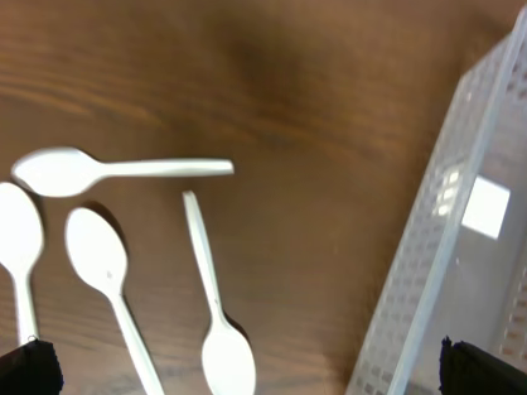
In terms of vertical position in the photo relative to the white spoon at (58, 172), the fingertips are further down.
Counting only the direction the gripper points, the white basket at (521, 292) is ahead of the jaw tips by 21.0 centimetres.
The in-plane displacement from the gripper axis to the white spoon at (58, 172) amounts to 14.4 centimetres to the left and 3.4 centimetres down.
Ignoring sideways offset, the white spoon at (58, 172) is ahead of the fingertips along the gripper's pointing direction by 22.9 centimetres.
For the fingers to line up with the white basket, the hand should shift 23.3 centimetres to the right.
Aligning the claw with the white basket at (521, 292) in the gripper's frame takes 23.3 centimetres to the right and 13.3 centimetres down.
